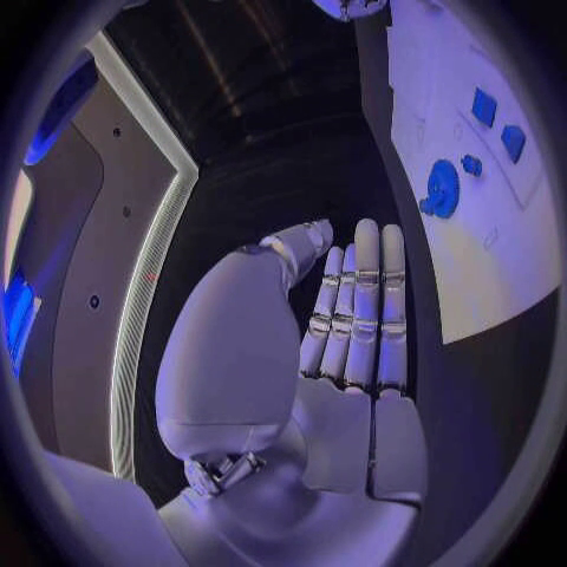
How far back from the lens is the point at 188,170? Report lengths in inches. Approx. 51.0 in
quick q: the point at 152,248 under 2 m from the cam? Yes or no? Yes
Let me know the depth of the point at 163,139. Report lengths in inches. Approx. 40.6 in
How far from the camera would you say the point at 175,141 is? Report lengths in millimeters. Approx. 1129 mm
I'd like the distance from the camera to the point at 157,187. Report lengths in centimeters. Approx. 109.7 cm
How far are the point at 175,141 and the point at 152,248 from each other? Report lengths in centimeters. Approx. 91.4 cm
